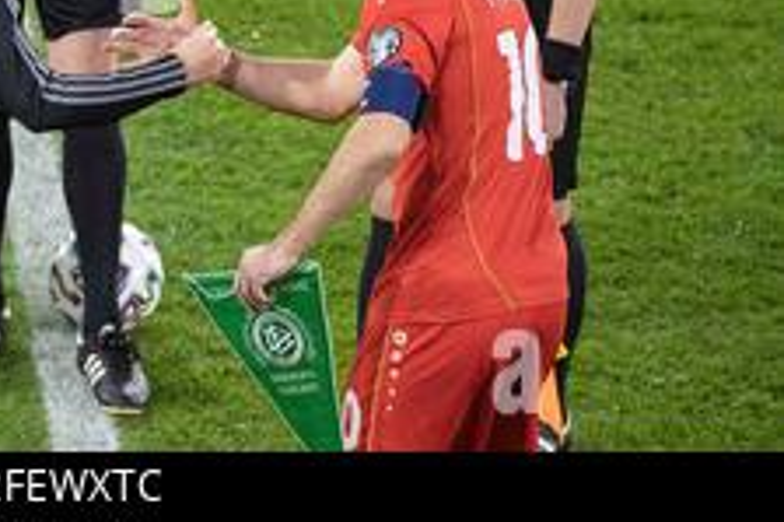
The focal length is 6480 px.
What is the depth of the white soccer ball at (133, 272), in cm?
1670.3
